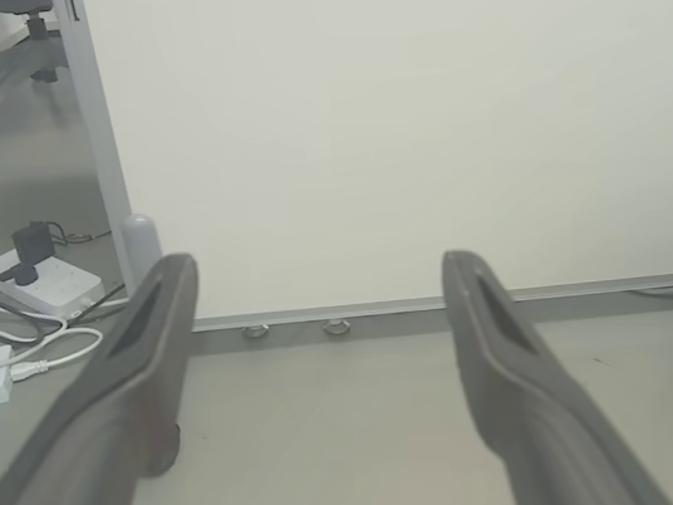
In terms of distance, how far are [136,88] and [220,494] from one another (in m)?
0.443

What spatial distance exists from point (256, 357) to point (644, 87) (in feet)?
1.954

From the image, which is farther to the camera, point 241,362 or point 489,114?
point 241,362

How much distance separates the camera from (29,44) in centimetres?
191.2

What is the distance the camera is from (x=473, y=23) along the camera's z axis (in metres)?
0.632

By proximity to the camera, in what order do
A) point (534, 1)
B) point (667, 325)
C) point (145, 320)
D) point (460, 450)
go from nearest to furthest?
point (145, 320) < point (534, 1) < point (460, 450) < point (667, 325)

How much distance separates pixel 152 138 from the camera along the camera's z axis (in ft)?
2.205

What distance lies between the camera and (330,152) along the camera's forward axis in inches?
27.69

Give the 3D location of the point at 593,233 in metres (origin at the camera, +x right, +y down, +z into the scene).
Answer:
(0.332, -0.025, 0.806)

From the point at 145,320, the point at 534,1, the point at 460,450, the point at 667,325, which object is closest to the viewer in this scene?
the point at 145,320

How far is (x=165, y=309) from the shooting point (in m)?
0.094

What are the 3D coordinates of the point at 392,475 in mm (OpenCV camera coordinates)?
(60, 239, 698)

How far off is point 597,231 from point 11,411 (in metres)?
0.792

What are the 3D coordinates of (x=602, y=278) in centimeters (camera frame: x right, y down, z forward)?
(35.9, 3.4, 85.0)

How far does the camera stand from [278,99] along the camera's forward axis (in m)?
0.660

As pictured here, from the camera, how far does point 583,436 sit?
7.3cm

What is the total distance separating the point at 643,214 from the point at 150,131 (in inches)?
24.33

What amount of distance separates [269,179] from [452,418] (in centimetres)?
35.3

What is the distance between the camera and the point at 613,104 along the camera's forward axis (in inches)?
27.69

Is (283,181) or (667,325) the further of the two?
(667,325)

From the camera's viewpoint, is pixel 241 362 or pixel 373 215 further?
pixel 241 362

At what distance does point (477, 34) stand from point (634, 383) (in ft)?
1.526

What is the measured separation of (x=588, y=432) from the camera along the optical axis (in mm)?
73
